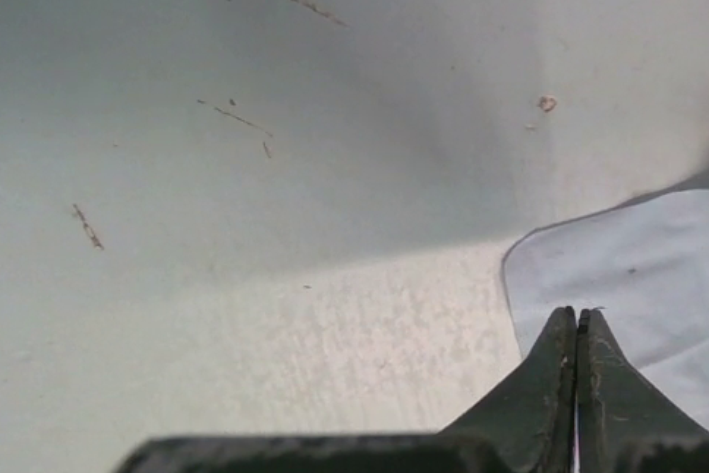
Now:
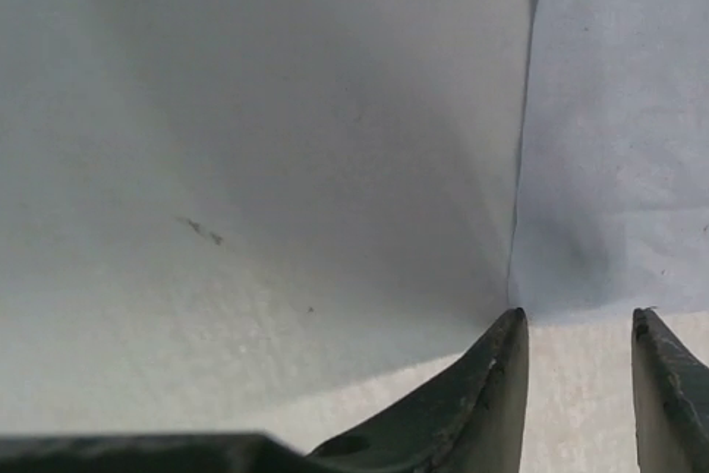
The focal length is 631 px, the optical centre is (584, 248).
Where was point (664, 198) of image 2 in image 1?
hidden
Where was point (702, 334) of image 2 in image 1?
out of view
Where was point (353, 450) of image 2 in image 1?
on the gripper
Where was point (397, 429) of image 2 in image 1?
on the gripper
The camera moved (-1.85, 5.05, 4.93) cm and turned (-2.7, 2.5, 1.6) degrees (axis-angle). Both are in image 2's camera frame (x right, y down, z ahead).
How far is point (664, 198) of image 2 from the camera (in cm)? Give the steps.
In image 1: hidden, so can't triangulate
Depth ≈ 15.5 cm
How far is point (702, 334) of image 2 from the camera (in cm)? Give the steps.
In image 1: out of view, so can't triangulate
Depth ≈ 17.9 cm
